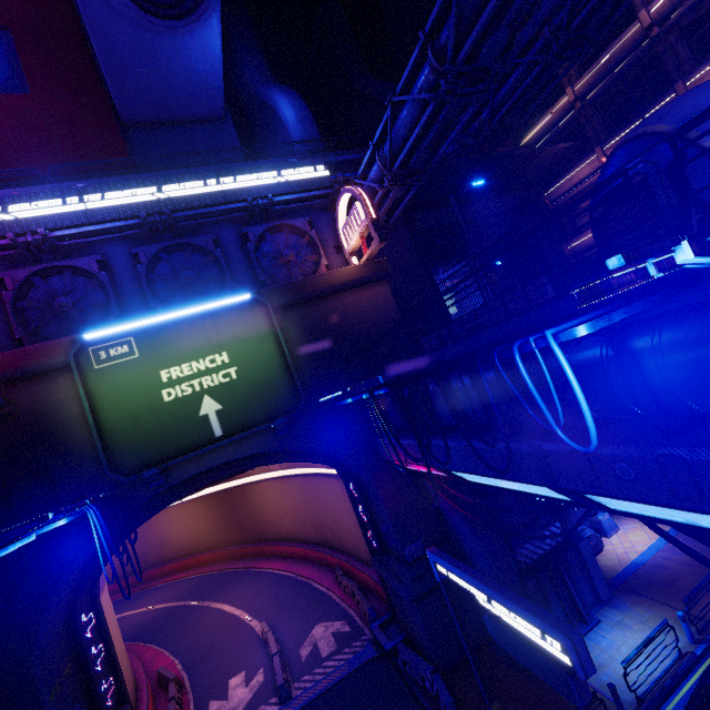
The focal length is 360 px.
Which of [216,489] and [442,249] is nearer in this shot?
[442,249]

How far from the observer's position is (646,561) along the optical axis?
672 inches

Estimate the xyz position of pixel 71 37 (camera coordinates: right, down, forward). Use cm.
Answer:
(-2037, -2284, 2552)

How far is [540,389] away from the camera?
23.5 ft

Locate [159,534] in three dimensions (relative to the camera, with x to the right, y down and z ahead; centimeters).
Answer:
(-2441, 2233, 4425)

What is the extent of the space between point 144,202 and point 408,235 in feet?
49.9

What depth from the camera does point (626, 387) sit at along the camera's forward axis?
5633 mm

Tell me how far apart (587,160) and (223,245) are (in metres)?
25.7

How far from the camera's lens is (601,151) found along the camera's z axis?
24203 millimetres

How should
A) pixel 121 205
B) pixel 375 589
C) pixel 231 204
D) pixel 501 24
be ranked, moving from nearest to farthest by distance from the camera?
pixel 501 24
pixel 121 205
pixel 231 204
pixel 375 589

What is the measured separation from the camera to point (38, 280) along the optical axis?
52.3ft

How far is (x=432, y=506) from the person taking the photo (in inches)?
293

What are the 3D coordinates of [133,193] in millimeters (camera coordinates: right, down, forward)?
(-10267, -7488, 16469)

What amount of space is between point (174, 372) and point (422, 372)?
11.4 meters

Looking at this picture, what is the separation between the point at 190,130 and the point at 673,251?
3388 centimetres

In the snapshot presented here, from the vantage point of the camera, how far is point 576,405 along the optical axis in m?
6.63

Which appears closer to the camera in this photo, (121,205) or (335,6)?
(121,205)

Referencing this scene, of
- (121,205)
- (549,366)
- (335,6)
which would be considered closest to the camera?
(549,366)

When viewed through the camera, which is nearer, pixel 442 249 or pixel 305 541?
pixel 442 249

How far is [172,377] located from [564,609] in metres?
19.0

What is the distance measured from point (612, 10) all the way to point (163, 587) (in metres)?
63.8

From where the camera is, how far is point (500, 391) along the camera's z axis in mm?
8188

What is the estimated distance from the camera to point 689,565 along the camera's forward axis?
16.0m
